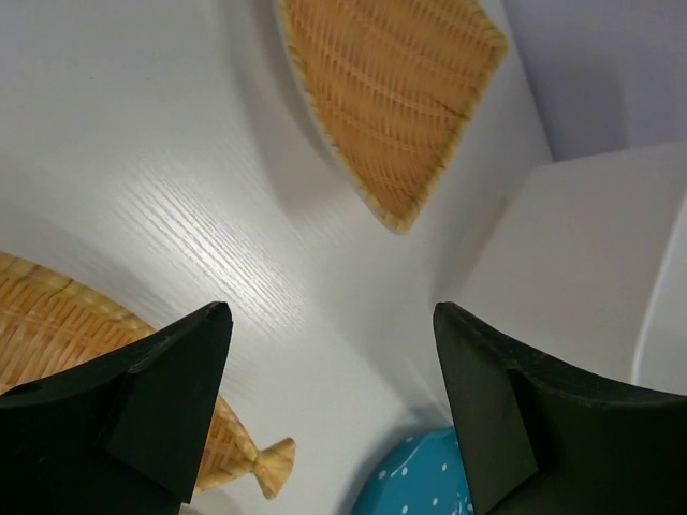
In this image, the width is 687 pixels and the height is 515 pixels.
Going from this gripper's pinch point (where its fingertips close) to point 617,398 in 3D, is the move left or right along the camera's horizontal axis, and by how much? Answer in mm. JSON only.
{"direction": "right", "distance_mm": 45}

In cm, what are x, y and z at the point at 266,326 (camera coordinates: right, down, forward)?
(-5.0, 4.0, 26.6)

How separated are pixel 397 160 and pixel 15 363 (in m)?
0.241

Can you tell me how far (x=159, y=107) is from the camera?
211 millimetres

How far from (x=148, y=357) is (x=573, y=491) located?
8.6 cm

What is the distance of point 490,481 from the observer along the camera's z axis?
9.4 cm

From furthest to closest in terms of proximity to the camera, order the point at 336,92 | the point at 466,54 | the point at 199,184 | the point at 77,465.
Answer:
1. the point at 466,54
2. the point at 336,92
3. the point at 199,184
4. the point at 77,465

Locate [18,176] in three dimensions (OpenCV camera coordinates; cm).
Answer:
(-13.9, -3.7, 17.6)

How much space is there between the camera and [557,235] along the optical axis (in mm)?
344

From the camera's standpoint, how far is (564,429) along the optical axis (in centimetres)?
6.1

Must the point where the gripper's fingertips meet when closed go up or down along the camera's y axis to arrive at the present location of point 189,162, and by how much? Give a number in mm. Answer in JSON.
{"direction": "up", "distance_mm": 70}

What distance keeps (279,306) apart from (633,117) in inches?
17.00

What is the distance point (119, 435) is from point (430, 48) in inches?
13.31

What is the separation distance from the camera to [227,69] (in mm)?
232

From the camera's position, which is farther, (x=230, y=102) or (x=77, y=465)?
(x=230, y=102)

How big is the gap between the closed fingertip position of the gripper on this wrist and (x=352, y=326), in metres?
0.170

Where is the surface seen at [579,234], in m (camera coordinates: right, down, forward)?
(0.184, -0.023, 0.330)

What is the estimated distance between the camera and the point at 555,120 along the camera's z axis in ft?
1.625

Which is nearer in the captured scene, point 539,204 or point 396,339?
point 396,339

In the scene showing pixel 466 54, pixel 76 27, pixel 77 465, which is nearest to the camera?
pixel 77 465

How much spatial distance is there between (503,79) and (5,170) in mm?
432

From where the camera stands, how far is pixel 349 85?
0.924 ft

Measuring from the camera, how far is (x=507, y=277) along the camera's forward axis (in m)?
0.347

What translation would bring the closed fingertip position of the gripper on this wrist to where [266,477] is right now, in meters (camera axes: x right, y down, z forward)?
(-0.035, 0.094, 0.064)

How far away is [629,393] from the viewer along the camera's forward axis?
2.65 inches

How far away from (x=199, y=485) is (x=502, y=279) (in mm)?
267

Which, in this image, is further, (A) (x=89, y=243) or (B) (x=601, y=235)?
(B) (x=601, y=235)
